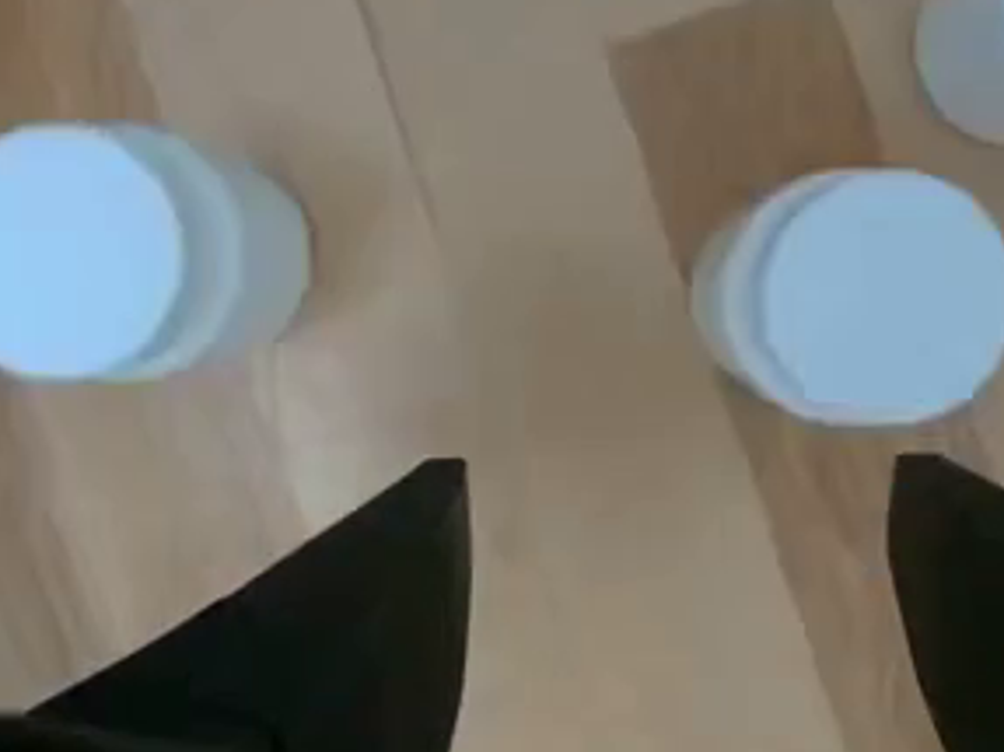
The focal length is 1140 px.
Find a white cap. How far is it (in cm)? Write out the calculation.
Location: (886, 267)
Endpoints: (886, 173), (886, 424)
Apparent size = 424 − 173 = 251 px
Actual size ≈ 3.5 cm
Depth = focal length × actual size / apparent size = 1140 × 3.5 / 251 = 15.9 cm
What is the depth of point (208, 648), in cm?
6.7
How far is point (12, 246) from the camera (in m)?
0.156
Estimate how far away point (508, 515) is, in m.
0.227
